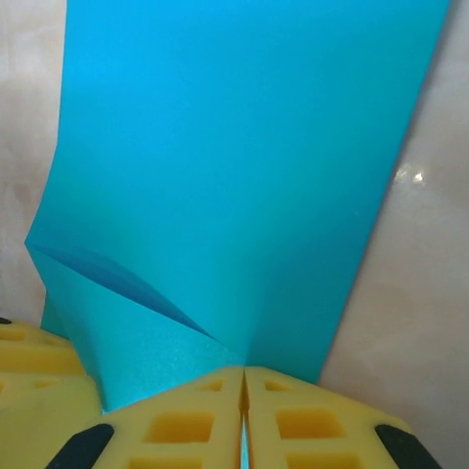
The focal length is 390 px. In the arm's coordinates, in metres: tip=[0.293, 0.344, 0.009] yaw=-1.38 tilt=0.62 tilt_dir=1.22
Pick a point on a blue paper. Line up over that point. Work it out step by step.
Blue paper: pixel (232, 129)
Where the gripper would land: (247, 383)
Error right in the image: about -0.002 m
Error up in the image: about 0.059 m
Image right, in the arm's axes = (cos(yaw), sin(yaw)) = (cos(-1.38), sin(-1.38)) = (0.190, -0.982)
Image up, in the arm's axes = (-sin(yaw), cos(yaw)) = (0.982, 0.190)
Move = error right * image right + error up * image up = -0.002 * (0.190, -0.982) + 0.059 * (0.982, 0.190) = (0.058, 0.013) m
New position = tip + move = (0.293, 0.344) + (0.058, 0.013) = (0.351, 0.357) m
Distance to move = sqrt(0.058^2 + 0.013^2) = 0.059 m
Lined up to begin with (within 0.02 m)? 0.059 >= 0.02, so no
